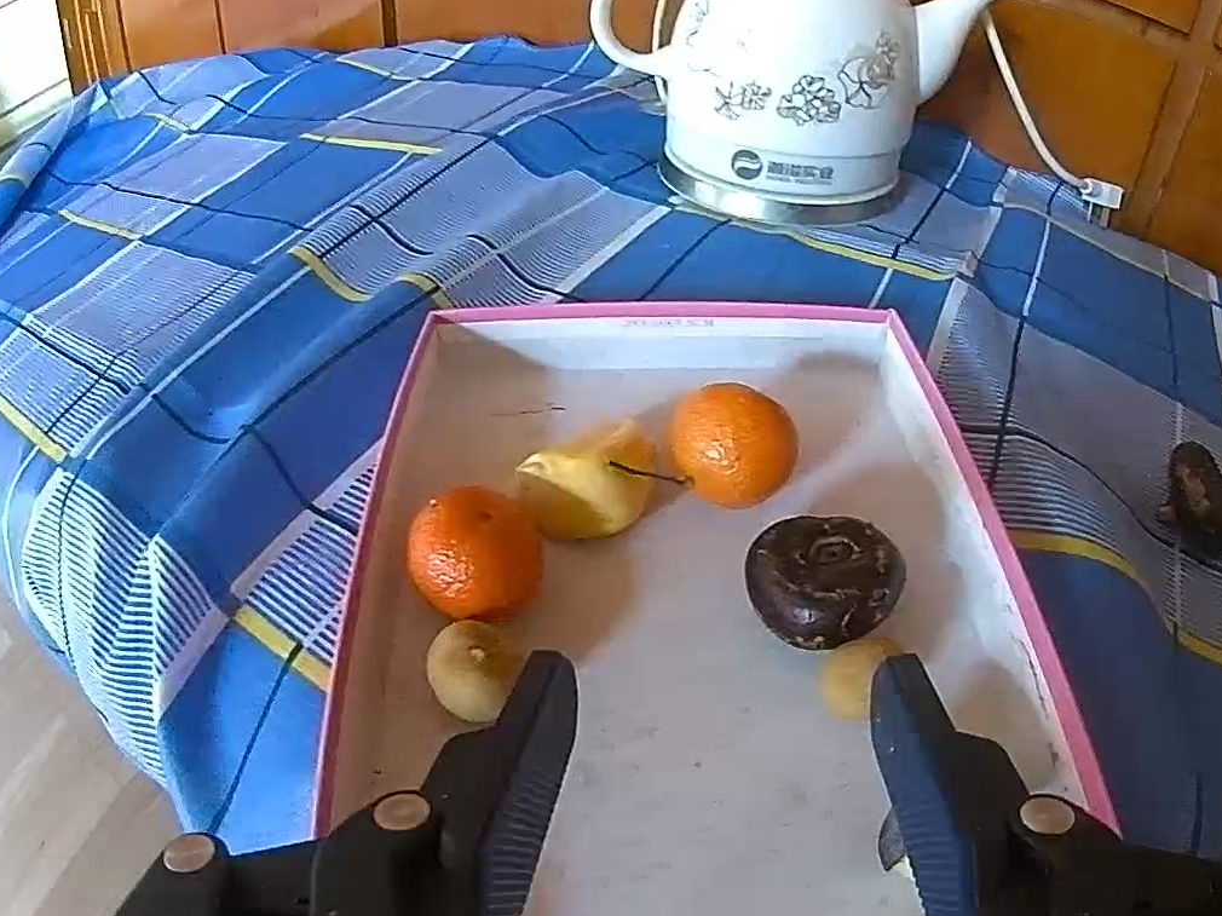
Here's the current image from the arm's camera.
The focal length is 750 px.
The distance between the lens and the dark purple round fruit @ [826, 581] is 20.2 cm.
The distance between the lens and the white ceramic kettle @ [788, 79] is 34.7 cm.
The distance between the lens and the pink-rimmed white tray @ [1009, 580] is 20.5 cm.
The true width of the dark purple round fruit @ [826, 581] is 4.6 cm.
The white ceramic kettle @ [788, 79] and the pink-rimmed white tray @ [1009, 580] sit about 27.9 cm from each other.
